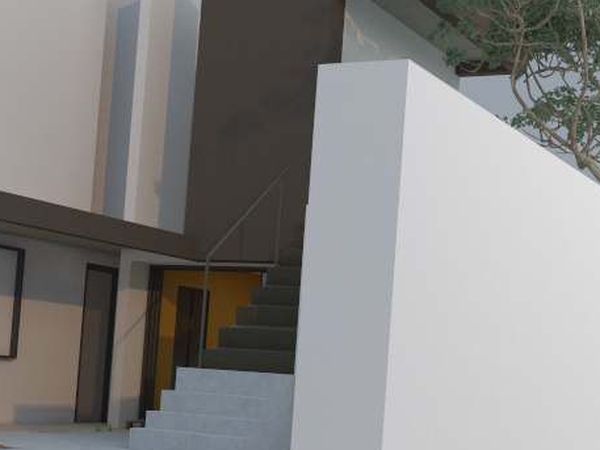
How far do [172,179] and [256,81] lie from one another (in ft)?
7.45

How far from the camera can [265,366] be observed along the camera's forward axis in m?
10.6

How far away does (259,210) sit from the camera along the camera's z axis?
13.2m

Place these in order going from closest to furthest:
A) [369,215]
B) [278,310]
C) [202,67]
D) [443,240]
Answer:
[369,215]
[443,240]
[278,310]
[202,67]

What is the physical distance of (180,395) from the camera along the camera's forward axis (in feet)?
34.0

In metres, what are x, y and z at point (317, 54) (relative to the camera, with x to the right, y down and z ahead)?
(0.20, -1.88, 13.13)

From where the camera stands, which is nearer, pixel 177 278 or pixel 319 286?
pixel 319 286

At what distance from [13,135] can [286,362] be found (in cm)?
522

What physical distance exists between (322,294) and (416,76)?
1128 mm

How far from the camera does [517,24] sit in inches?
452

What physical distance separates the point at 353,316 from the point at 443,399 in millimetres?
785

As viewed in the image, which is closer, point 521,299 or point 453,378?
point 453,378

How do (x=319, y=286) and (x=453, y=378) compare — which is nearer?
(x=319, y=286)

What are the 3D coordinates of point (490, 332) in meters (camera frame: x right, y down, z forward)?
(1.06, 0.60, 6.42)

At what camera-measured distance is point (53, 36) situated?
1456 centimetres

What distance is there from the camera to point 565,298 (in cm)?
758

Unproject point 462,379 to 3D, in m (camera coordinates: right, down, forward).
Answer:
(0.86, 0.82, 6.08)

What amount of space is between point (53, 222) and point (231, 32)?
3448 millimetres

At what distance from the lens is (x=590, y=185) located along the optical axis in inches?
316

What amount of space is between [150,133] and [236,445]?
618cm

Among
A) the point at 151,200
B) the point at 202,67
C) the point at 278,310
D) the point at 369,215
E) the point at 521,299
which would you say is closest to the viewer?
the point at 369,215

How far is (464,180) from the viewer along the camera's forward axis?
608 centimetres

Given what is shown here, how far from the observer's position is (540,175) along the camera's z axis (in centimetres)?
711
